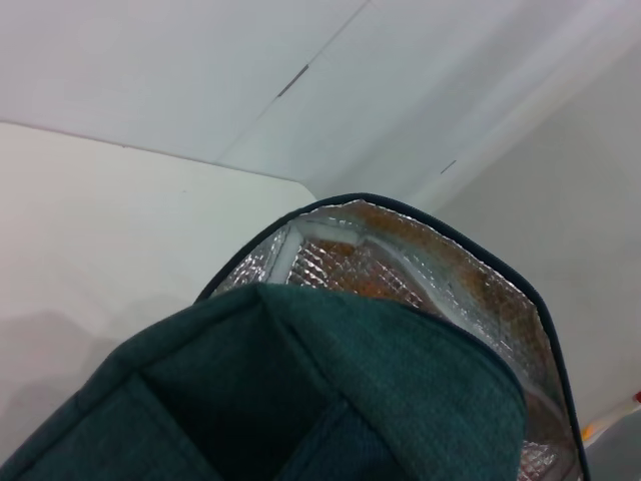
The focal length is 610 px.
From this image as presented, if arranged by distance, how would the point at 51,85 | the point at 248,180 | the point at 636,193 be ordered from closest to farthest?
1. the point at 51,85
2. the point at 248,180
3. the point at 636,193

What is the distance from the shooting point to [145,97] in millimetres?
480

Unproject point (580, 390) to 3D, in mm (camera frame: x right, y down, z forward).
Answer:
(644, 356, 1488)

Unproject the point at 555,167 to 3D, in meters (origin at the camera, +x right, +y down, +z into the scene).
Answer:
(0.575, -0.180, 1.463)

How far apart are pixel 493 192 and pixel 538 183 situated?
104 millimetres

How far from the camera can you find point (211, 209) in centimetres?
57.3

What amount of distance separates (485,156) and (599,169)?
294mm

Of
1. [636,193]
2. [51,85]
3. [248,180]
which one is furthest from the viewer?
[636,193]

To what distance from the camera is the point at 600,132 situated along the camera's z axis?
1433 mm

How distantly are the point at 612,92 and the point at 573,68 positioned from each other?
29.4 centimetres

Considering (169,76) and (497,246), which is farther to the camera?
(497,246)

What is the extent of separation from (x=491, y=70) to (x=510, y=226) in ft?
2.187

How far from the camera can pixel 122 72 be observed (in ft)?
1.451

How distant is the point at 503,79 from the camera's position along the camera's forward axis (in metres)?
0.975

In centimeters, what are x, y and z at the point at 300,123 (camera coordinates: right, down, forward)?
(-1.4, -13.2, 67.5)

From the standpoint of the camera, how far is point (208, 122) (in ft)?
1.848

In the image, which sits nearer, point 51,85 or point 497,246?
point 51,85

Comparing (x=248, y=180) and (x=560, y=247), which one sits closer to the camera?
(x=248, y=180)

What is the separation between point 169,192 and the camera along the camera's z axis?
53.1cm

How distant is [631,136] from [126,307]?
1.369m

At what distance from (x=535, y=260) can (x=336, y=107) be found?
0.964 meters

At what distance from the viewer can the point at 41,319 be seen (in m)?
0.319

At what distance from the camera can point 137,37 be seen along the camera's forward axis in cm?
42.2
